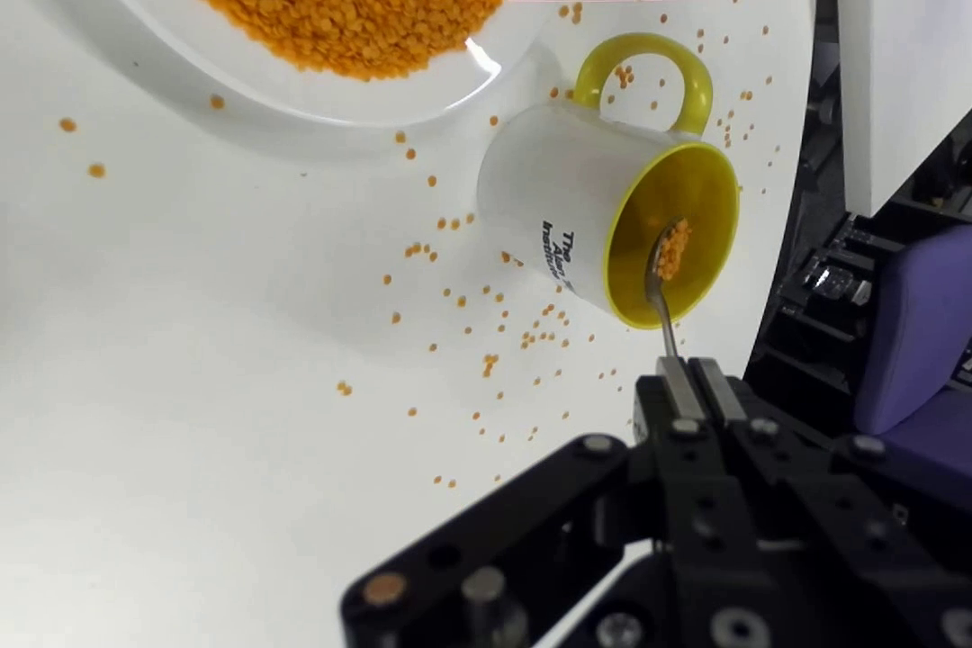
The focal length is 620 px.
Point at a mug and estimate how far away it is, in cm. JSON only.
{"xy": [589, 178], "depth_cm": 24.3}
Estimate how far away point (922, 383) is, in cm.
144.0
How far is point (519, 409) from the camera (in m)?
0.382
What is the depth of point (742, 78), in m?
0.392
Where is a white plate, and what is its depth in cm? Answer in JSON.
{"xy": [326, 97], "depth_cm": 22.3}
